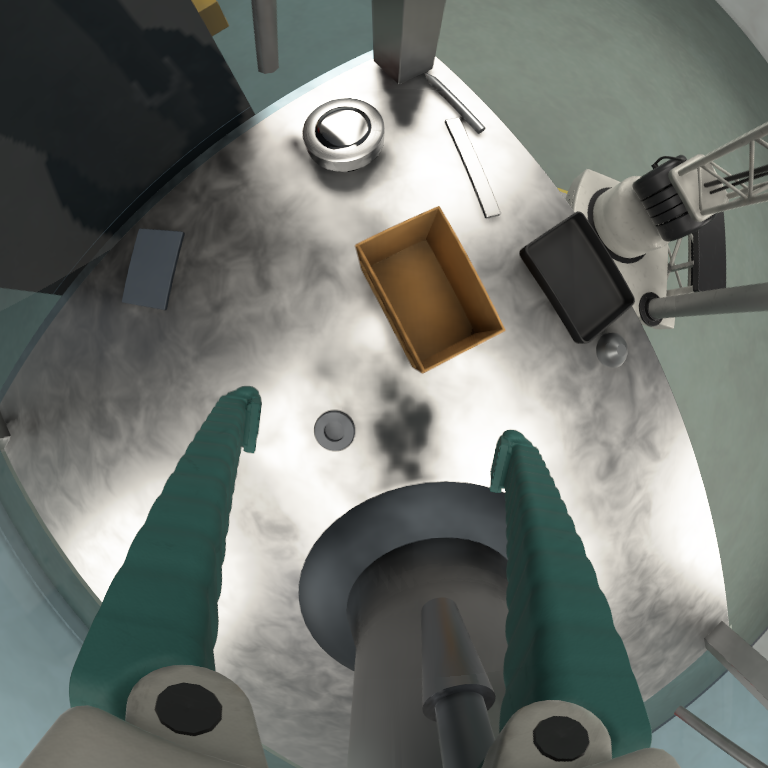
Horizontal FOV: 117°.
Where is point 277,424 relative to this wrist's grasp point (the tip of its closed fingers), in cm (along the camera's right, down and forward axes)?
(-14.2, 1.3, 20.4)

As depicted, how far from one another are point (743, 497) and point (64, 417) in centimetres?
312.2

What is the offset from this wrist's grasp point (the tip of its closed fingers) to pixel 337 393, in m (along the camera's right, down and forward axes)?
(-0.057, -0.030, 0.200)

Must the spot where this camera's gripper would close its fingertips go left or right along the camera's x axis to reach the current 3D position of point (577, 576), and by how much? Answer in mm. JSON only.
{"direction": "right", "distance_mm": 62}

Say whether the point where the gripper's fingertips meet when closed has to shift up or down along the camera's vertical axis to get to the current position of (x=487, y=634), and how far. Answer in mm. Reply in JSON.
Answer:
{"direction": "down", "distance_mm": 215}

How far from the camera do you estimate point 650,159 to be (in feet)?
4.442

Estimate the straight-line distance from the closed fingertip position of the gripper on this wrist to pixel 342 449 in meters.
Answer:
0.207

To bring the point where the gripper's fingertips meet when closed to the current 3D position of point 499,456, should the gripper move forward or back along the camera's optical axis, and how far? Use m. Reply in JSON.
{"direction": "back", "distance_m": 0.040}

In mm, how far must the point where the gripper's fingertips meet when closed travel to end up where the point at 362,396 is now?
204

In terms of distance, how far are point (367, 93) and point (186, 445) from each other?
0.605m

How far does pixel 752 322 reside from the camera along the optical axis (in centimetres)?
143.4

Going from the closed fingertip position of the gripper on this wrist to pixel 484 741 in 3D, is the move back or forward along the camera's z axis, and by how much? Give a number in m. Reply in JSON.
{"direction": "back", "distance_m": 0.199}

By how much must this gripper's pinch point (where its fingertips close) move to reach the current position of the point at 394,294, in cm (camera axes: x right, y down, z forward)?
(1.9, -16.1, 18.5)

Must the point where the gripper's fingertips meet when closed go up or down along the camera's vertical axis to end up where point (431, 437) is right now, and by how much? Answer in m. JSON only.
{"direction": "down", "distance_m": 0.030}

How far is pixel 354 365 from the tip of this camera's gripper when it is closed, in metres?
0.211

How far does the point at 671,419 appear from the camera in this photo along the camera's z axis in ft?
1.667

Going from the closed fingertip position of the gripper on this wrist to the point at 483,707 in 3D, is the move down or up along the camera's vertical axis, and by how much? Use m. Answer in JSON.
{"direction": "down", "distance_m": 0.105}

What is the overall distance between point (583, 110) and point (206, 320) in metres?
1.967

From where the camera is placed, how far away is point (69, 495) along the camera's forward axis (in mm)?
515

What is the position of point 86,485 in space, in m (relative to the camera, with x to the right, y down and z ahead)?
(-0.538, 0.183, 0.513)
